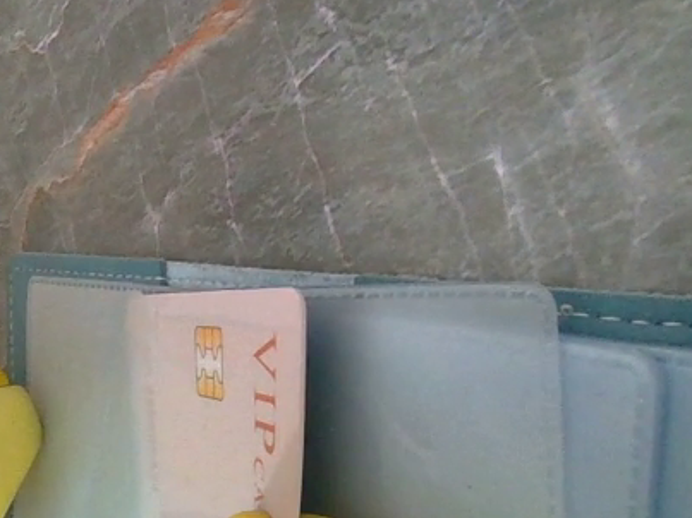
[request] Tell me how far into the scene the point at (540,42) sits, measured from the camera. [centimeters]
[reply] 8.4 cm
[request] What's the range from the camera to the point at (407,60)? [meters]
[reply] 0.094 m
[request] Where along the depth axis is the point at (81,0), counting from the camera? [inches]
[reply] 5.5 in
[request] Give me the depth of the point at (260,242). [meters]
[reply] 0.110 m
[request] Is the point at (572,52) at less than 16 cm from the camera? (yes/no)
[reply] yes
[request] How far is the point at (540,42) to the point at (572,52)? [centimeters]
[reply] 0.4 cm
